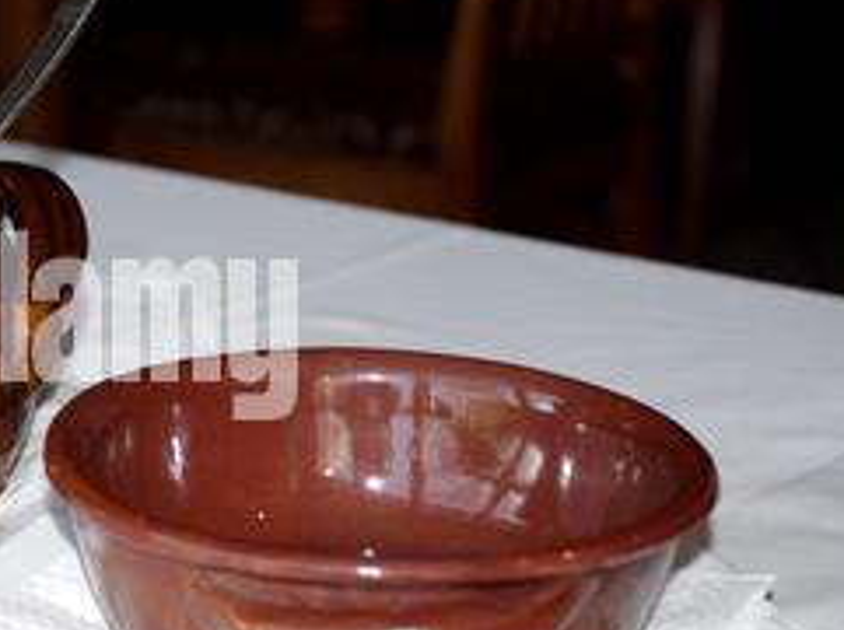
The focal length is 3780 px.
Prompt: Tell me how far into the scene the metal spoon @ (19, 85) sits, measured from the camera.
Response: 41.1 in

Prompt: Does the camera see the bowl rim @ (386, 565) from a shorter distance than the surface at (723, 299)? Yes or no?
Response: yes

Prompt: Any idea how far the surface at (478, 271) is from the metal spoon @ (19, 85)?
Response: 12.1 in

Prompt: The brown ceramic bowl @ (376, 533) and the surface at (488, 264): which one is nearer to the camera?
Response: the brown ceramic bowl @ (376, 533)

